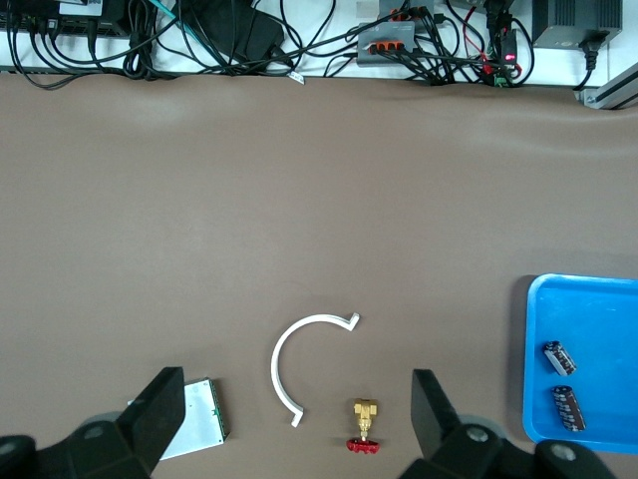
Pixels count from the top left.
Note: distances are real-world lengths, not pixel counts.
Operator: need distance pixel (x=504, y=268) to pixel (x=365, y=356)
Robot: 272 millimeters
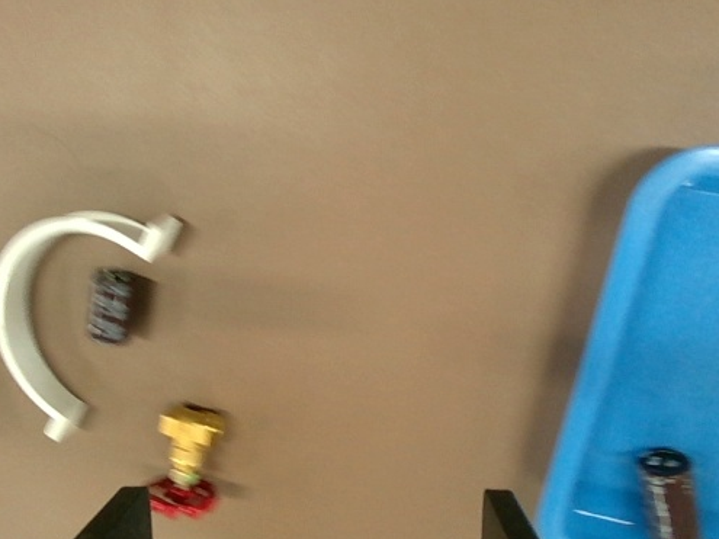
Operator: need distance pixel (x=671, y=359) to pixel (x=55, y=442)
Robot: 452 millimeters
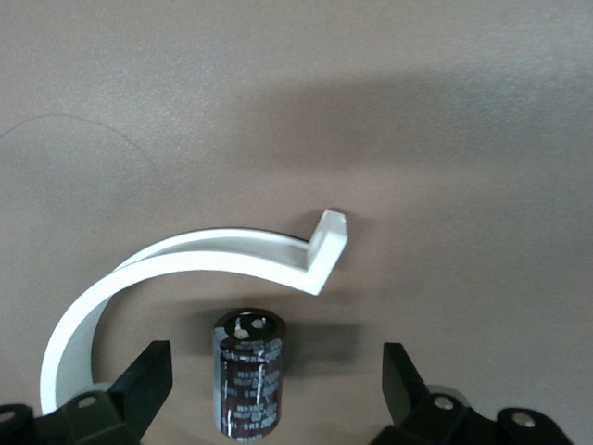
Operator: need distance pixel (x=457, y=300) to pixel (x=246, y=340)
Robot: 92 millimeters
